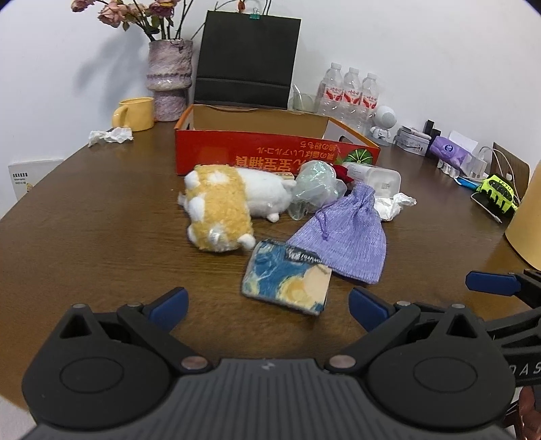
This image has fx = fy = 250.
[request] I want the one farther from the camera, the yellow-and-white plush toy at (223, 203) or the purple drawstring pouch at (342, 237).
[reply] The purple drawstring pouch is the farther one.
[request] Range to the black paper bag at (247, 58)? Roughly is fine.
[reply] It's roughly 55 cm from the lens.
[request] Please report the distance between the lens and pixel (375, 347). Roughly is fine.
[reply] That's 7 cm.
